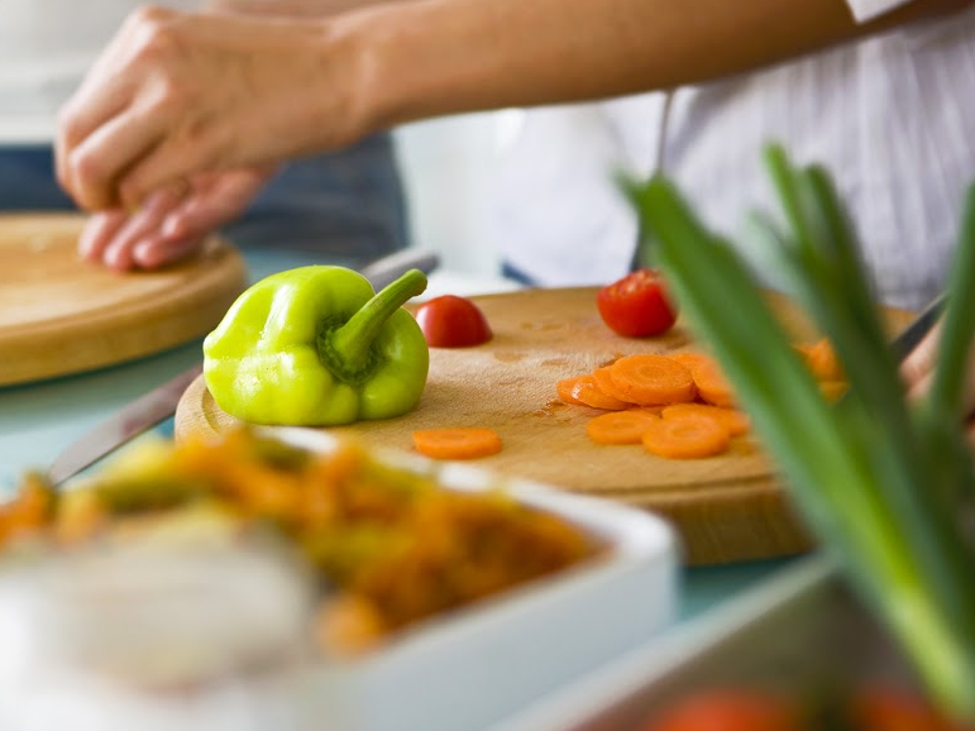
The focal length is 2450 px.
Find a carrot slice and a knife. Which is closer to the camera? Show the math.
Carrot slice: at (457, 442), depth ≈ 97.0 cm
Knife: at (183, 378), depth ≈ 111.6 cm
Comparison: 97.0 < 111.6
Closer to the camera: carrot slice
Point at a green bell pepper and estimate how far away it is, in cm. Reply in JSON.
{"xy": [319, 349], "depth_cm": 103.1}
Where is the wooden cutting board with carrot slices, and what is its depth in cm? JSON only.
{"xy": [559, 433], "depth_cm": 98.9}
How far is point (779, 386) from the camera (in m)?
0.674
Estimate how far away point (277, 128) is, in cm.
117.1
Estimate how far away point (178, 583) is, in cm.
62.2
